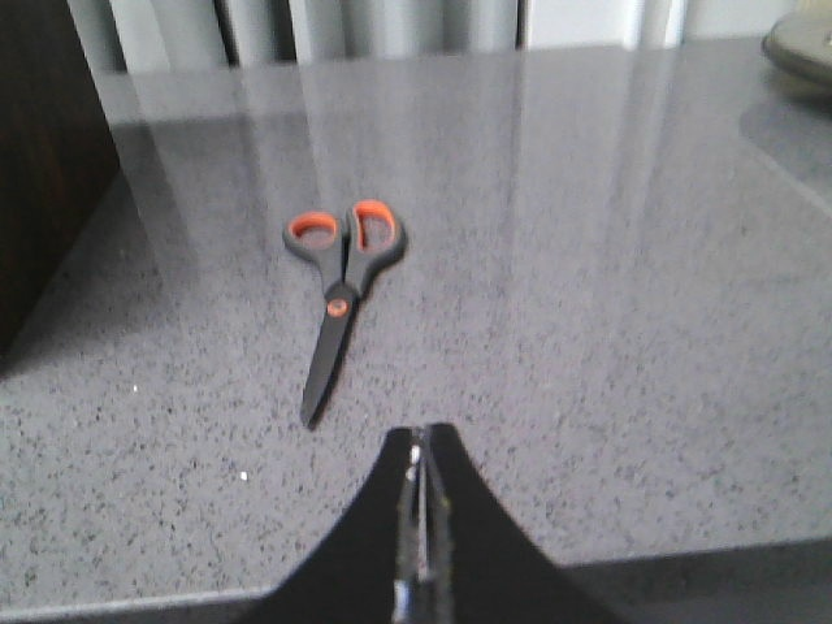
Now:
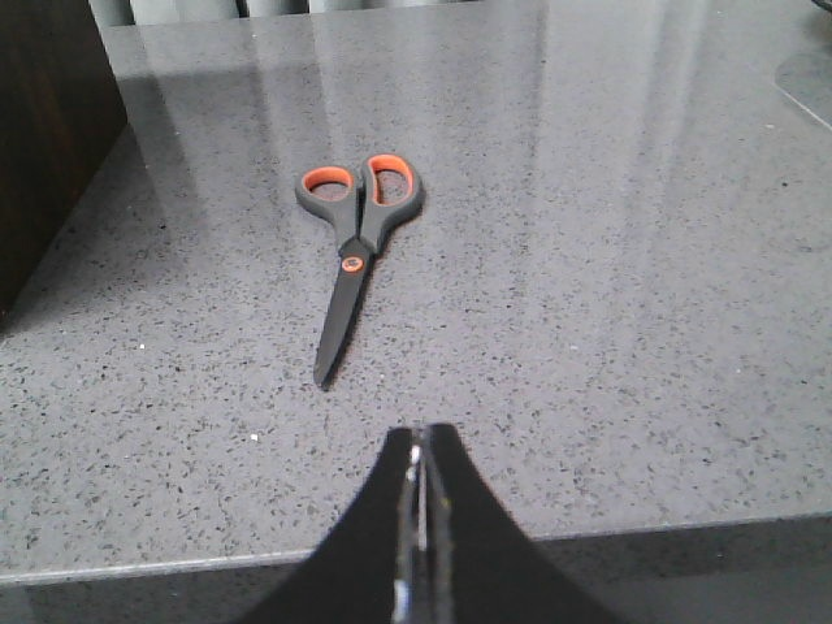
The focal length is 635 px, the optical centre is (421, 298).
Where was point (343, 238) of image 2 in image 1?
[329, 282]
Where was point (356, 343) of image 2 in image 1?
[341, 384]
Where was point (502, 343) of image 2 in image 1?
[480, 382]
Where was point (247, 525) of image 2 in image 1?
[238, 561]
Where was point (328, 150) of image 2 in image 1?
[314, 196]
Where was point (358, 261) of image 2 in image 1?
[343, 304]
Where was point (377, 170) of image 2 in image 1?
[361, 217]
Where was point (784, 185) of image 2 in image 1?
[744, 230]
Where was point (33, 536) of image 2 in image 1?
[31, 574]
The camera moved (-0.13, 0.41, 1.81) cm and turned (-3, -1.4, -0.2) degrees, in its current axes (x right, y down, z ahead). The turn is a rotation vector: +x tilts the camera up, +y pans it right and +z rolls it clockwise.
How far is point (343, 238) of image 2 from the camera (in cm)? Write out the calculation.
Match in image 1: (329, 282)
Lens distortion: small
With the camera's turn undone = (329, 282) rotated by (3, 1.4, 0.2) degrees = (345, 248)
Shift in y = 248 − 238 = 10 px
Pixels from centre = 248 − 298 = -50 px
Depth = (focal length × move down − pixels from centre × move ahead) / shift = (635 × 0.41 − (-50) × 1.81) / 10 = (260.35 − (-90.5)) / 10 = 350.85 / 10 = 35.1 cm
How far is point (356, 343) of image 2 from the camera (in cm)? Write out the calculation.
Match in image 1: (341, 384)
Lens distortion: small
With the camera's turn undone = (341, 384) rotated by (3, 1.4, 0.2) degrees = (357, 350)
Shift in y = 350 − 343 = 7 px, too small to triangulate
Estimated depth ≈ 30.0 cm
